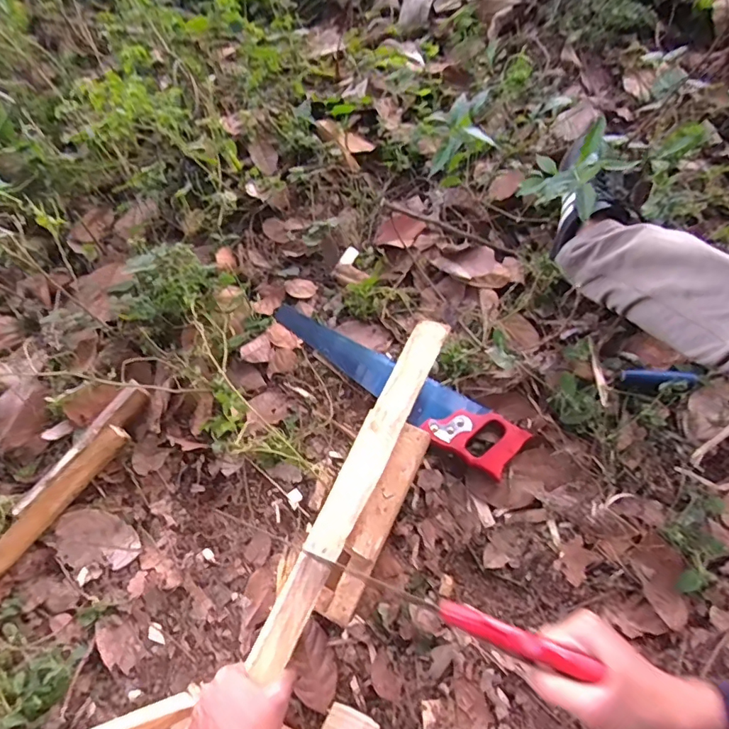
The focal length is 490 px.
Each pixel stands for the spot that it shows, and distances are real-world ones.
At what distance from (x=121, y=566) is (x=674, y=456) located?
31.22 inches

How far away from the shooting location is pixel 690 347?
1.843 ft

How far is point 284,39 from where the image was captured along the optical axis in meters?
1.19

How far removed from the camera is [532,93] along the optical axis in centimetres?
106.4

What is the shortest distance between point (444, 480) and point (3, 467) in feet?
2.20

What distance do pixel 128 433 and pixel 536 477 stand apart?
0.62 metres

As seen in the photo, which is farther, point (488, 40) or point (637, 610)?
point (488, 40)

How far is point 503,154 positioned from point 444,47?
462mm

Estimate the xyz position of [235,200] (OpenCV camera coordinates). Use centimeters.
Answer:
(-23.1, -29.2, 87.4)

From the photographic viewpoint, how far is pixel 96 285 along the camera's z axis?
2.869 feet

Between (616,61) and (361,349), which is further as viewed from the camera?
(616,61)

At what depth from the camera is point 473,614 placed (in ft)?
1.41

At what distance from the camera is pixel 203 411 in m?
0.76

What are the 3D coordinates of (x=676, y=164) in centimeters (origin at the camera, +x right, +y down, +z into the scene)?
(56.4, -36.2, 88.6)

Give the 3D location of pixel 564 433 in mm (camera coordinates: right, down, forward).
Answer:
(296, 102, 721)

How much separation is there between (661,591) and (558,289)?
450mm

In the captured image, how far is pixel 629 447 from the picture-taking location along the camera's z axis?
70.5 cm

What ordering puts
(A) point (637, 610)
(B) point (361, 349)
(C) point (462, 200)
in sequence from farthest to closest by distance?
(C) point (462, 200)
(B) point (361, 349)
(A) point (637, 610)

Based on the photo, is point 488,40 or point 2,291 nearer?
point 2,291

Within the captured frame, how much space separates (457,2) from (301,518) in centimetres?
135.8

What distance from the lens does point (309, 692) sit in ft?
1.99

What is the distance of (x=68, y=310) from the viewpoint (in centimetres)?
82.4

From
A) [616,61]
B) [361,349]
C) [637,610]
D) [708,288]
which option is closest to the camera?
[708,288]
